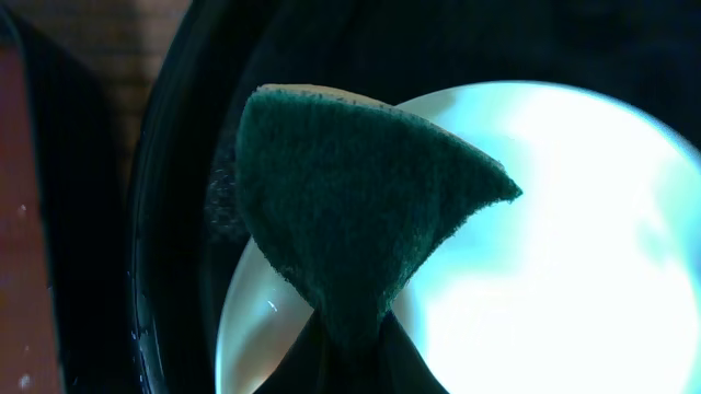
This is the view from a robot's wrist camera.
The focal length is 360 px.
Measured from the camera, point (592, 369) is 133 mm away.
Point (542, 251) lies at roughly 131 mm from the camera.
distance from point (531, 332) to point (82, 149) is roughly 163 mm
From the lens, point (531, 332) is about 133 mm away.
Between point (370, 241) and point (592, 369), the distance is 117 mm.
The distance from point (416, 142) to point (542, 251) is 86 mm.
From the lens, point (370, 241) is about 76 mm away.
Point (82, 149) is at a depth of 104 mm.
